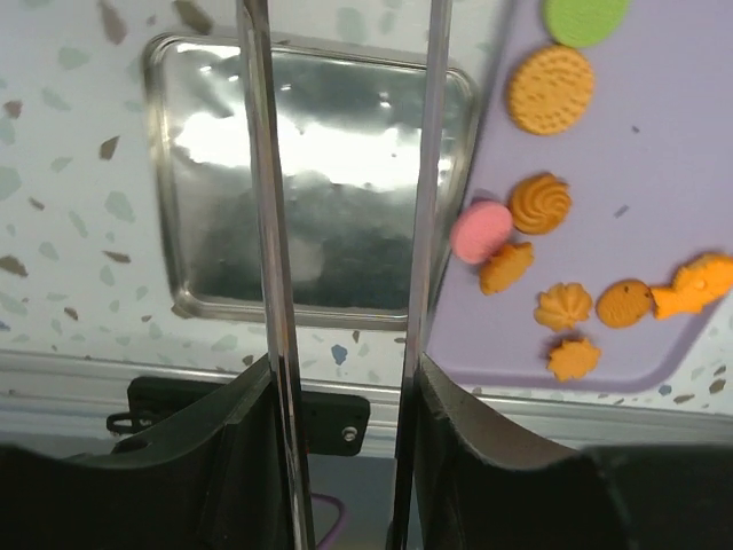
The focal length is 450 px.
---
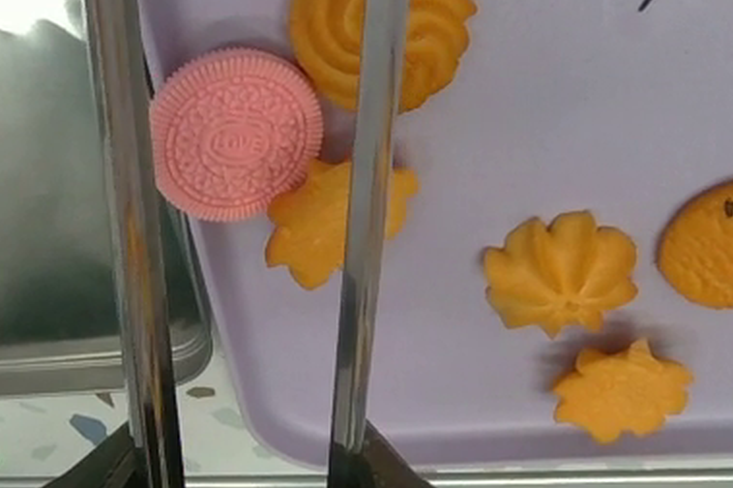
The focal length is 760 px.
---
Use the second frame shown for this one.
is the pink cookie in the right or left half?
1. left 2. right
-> 1.
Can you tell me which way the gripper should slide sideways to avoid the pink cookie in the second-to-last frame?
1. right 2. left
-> 2.
